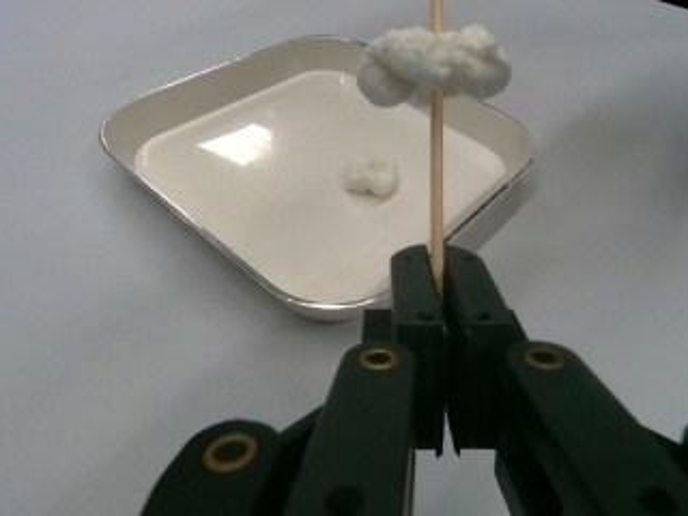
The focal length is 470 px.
What's the z-distance of the spot at (37, 357) from the camera?
15 centimetres
Tell me the distance from the camera to the white square tray seen at (196, 91).
23 centimetres
Distance from the white square tray seen at (196, 91) to the spot at (177, 413)?
15 centimetres
From this vantage point, how far off is the spot at (583, 340)?
16 centimetres
